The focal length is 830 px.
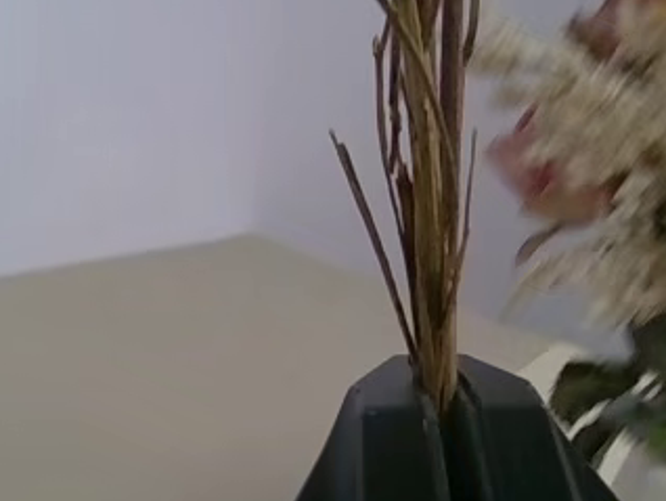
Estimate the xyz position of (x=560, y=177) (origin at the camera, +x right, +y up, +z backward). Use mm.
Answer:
(54, 17, -195)

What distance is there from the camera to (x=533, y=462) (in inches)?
2.81

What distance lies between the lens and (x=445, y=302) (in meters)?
0.087

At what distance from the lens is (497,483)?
0.226 feet

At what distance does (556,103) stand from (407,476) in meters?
0.135

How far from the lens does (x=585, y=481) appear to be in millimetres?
70

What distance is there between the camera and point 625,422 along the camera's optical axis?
212 millimetres

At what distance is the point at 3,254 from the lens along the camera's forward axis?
0.691m

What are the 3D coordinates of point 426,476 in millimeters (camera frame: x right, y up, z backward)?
(8, -20, -70)

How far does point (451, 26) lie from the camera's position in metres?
0.088

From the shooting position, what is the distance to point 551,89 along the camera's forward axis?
0.186m

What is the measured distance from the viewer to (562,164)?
19.3 cm

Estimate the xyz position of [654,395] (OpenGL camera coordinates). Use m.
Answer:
(0.084, -0.038, -0.211)
